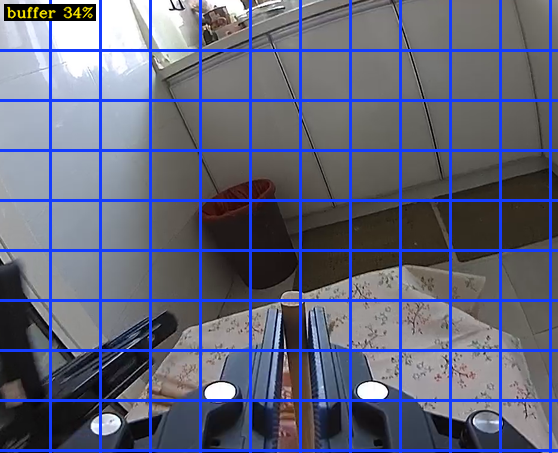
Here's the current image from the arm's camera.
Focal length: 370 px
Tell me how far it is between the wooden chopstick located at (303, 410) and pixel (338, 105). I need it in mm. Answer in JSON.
{"result_mm": 1130}
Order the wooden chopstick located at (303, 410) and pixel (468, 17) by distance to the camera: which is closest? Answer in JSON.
{"result": "wooden chopstick located at (303, 410)"}
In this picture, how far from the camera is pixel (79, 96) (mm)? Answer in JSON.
{"result_mm": 801}
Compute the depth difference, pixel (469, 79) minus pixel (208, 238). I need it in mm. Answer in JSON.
{"result_mm": -254}
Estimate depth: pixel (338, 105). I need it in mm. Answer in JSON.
{"result_mm": 1145}
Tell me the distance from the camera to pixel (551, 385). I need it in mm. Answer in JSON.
{"result_mm": 529}
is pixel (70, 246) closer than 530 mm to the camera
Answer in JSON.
{"result": false}
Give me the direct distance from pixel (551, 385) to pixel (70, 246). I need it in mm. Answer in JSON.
{"result_mm": 1033}
